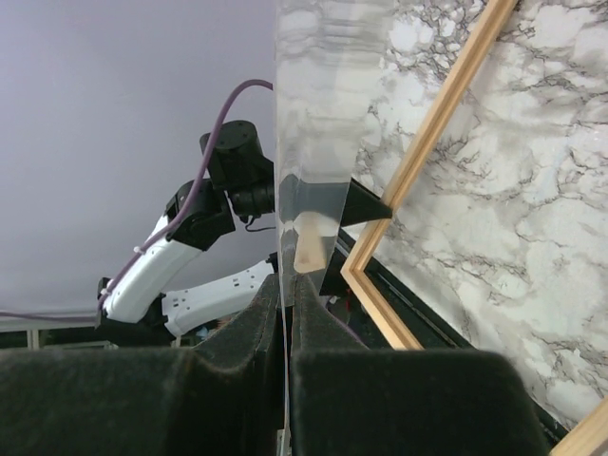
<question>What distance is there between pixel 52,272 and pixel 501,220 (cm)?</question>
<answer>approx. 83.8 centimeters</answer>
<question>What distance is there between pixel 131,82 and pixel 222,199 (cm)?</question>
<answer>approx. 38.2 centimeters</answer>
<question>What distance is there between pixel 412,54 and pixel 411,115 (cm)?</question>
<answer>approx. 9.6 centimeters</answer>
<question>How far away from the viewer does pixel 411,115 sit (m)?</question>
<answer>approx. 0.569 meters</answer>
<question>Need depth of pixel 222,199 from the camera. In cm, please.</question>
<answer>approx. 48.3 centimeters</answer>
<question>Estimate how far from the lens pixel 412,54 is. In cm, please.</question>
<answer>approx. 57.2 centimeters</answer>
